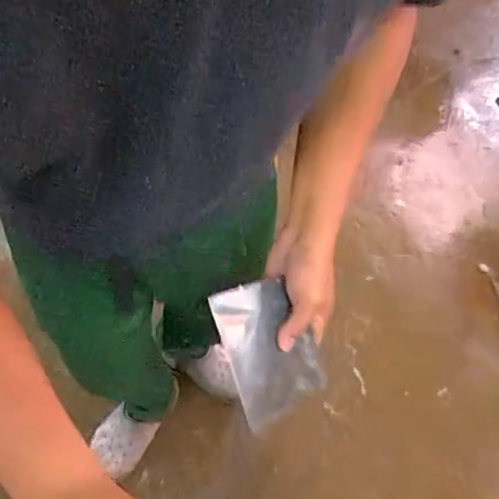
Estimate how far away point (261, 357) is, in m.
0.54
